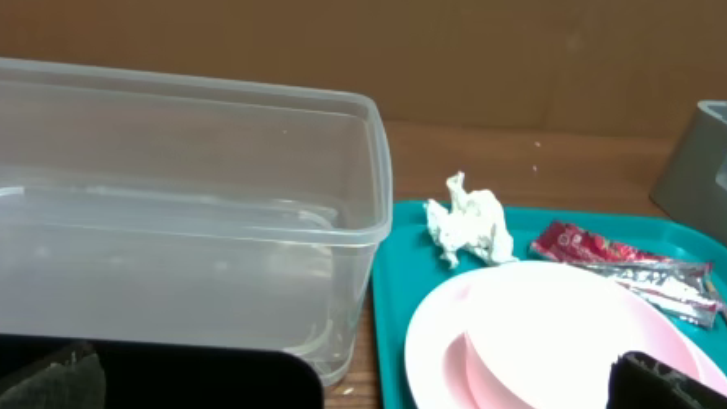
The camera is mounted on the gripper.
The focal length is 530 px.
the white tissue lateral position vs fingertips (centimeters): 8.1 right
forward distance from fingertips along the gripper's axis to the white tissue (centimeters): 27.3
